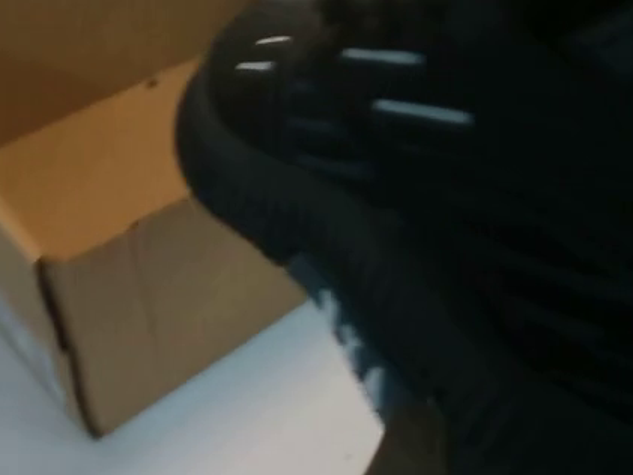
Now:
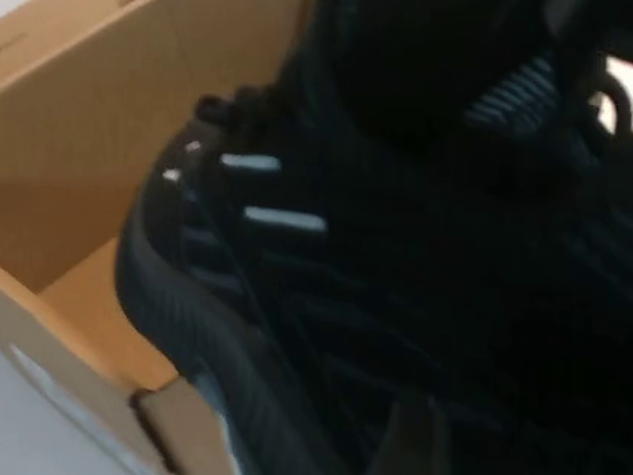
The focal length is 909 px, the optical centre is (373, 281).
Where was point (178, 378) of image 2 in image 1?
[87, 254]
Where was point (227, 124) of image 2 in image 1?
moved
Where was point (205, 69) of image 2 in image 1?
out of view
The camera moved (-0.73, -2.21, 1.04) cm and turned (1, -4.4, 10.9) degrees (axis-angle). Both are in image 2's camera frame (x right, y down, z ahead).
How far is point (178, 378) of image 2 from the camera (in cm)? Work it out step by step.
Same point in image 1: (87, 254)
Lens distortion: small
With the camera's turn undone = (87, 254) rotated by (-1, 4.4, -10.9) degrees = (163, 317)
Disparity in y = 317 − 378 = -61 px
Pixels from centre = 317 − 281 = 36 px
Depth = (focal length × move down − pixels from centre × move ahead) ÷ disparity = (909 × (-2.21) − 36 × 1.04) ÷ (-61) = (-2008.89 − 37.44) ÷ (-61) = -2046.33 ÷ (-61) = 33.5 cm
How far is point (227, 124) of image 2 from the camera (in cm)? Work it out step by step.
Same point in image 1: it moved, so can't triangulate
Depth by eye ≈ 20.1 cm
